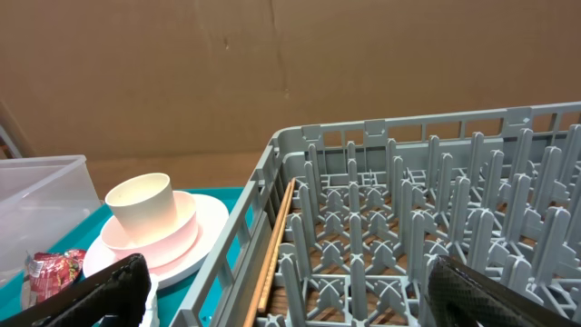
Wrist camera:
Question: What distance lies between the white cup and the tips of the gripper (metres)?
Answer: 0.290

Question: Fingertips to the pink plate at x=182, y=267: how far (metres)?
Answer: 0.282

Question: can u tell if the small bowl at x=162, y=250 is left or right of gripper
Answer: left

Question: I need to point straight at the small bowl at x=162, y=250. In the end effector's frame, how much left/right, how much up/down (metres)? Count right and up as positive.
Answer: -0.147, -0.162

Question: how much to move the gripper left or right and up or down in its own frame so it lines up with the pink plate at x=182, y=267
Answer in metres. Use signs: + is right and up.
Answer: -0.121, -0.177

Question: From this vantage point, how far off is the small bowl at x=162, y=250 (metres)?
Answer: 0.339

